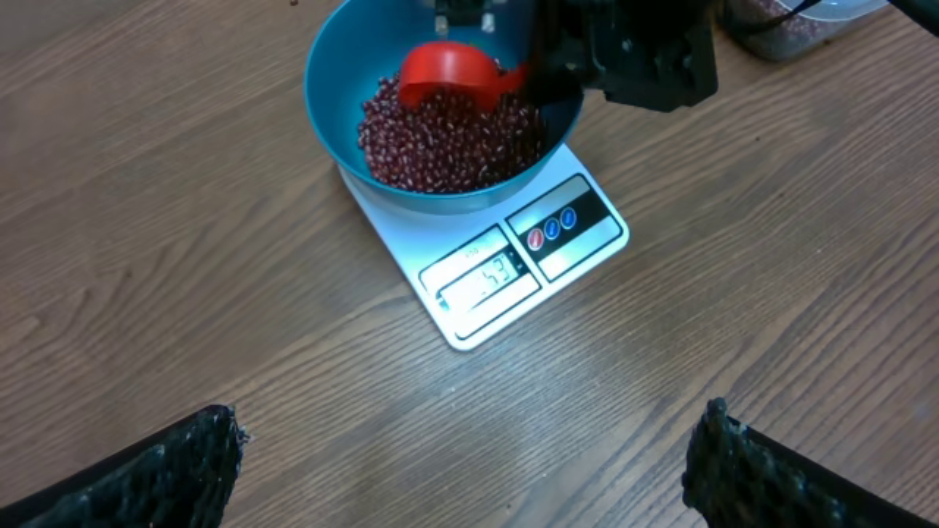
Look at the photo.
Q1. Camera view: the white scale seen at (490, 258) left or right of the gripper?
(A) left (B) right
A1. B

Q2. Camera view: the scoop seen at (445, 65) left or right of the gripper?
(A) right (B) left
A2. B

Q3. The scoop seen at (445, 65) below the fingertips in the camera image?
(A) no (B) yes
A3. A

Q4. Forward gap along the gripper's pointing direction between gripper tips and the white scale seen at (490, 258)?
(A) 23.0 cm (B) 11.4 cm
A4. A

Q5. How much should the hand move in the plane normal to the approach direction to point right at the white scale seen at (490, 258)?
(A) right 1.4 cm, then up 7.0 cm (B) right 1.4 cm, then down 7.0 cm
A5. B

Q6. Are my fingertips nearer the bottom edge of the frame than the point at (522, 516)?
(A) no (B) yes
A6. A

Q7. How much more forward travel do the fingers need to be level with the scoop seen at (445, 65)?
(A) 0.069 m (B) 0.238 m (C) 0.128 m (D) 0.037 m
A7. B

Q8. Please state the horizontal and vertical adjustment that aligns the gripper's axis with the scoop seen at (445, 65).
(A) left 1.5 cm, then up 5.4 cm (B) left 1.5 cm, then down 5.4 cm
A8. A

